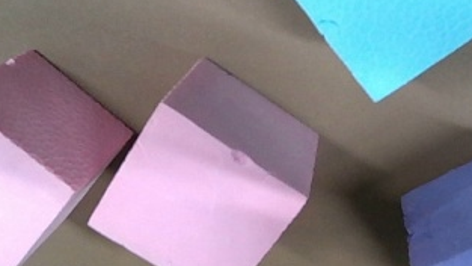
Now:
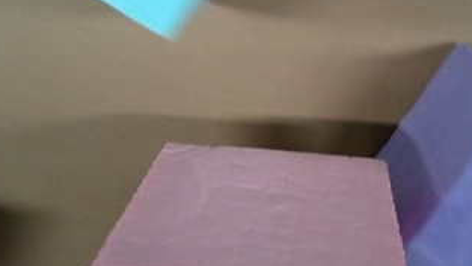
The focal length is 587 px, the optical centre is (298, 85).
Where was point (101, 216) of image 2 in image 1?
hidden
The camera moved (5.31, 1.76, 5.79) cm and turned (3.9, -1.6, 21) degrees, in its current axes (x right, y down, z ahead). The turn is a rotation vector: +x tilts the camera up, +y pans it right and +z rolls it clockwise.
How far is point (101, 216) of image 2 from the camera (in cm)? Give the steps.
Match in image 1: hidden, so can't triangulate
Estimated depth ≈ 21.6 cm
